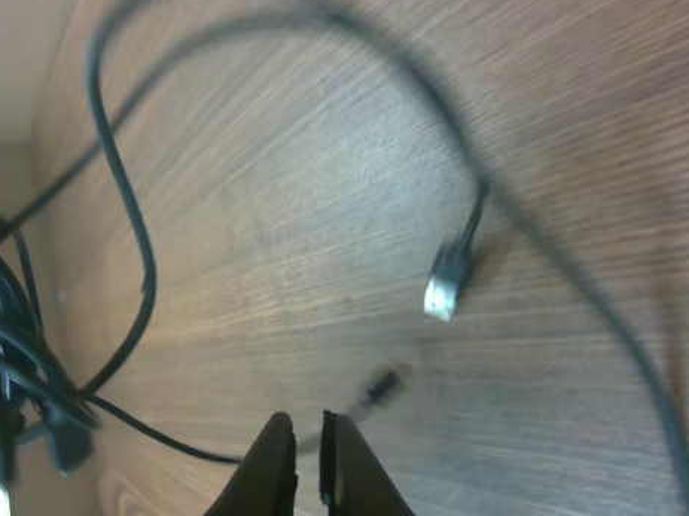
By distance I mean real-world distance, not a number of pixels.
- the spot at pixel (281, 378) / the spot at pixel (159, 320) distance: 199 mm
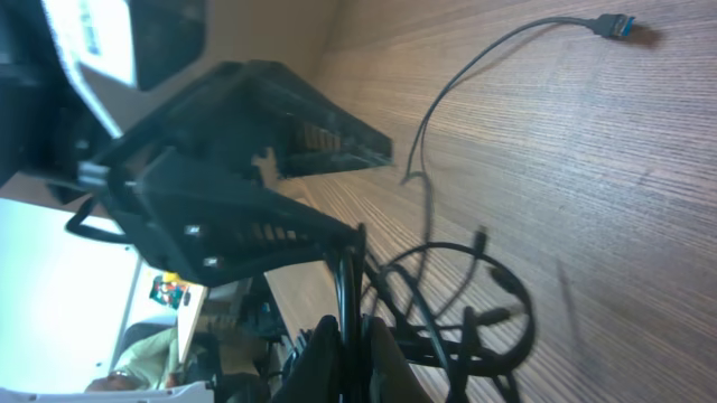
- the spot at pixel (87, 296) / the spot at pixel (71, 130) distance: 2794 mm
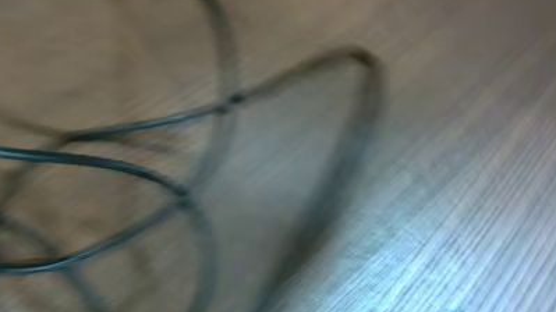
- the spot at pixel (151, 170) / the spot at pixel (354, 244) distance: 109 mm
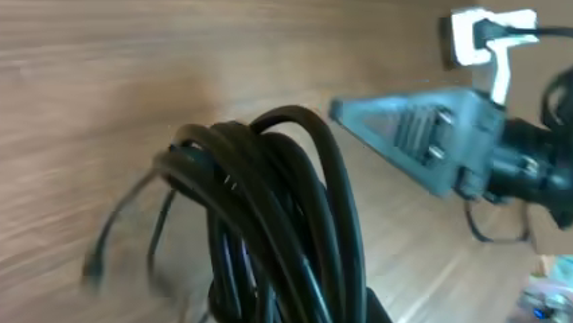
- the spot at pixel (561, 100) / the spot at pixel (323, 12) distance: 266 mm
